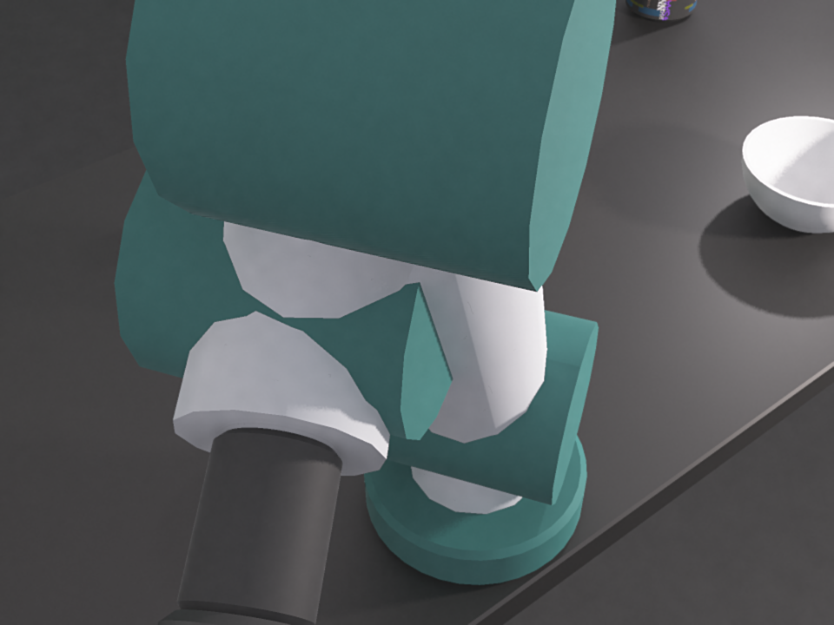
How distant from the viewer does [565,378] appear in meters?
0.517

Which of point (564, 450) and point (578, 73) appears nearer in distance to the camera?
point (578, 73)

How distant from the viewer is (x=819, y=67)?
99.5 cm

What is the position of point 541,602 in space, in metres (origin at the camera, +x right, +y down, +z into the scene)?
(0.171, 0.398, 1.383)

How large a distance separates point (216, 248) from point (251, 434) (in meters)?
0.067

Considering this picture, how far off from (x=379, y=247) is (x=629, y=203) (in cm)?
59.6

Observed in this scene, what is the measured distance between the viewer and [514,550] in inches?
22.78

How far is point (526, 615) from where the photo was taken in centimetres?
137.0

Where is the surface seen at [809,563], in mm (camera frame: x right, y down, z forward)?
(552, 354, 1420)

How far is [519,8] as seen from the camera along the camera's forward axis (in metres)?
0.243

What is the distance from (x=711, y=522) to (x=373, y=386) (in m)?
1.232

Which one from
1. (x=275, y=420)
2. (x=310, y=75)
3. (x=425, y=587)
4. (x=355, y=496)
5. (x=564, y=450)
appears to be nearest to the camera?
(x=310, y=75)

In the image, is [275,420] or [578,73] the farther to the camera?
[275,420]

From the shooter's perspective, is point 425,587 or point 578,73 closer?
point 578,73

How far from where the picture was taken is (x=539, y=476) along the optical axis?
52.5 cm

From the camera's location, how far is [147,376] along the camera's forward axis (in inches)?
28.36

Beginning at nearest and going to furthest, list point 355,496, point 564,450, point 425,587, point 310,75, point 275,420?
point 310,75 → point 275,420 → point 564,450 → point 425,587 → point 355,496

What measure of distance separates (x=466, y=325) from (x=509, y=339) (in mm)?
42

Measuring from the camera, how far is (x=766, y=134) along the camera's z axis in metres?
0.843

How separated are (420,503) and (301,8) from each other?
1.298 feet

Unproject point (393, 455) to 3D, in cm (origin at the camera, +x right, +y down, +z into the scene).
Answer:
(-1.3, 7.9, 56.0)

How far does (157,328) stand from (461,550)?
0.882 feet

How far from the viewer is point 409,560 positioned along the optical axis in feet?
1.973
